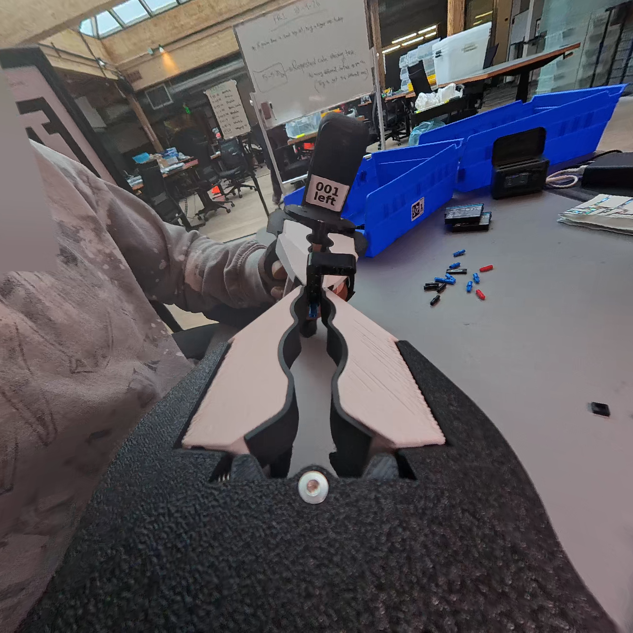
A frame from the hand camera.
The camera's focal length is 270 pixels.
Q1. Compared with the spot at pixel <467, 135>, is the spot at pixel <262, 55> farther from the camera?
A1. Yep.

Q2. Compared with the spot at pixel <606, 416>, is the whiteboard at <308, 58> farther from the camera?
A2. Yep.

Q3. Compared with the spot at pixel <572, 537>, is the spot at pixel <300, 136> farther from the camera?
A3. Yep.

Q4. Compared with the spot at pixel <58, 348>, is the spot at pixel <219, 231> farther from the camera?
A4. Yep.

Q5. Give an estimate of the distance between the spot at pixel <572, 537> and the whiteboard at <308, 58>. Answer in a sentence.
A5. distance from the spot at pixel <572, 537> to the whiteboard at <308, 58> is roughly 265 cm

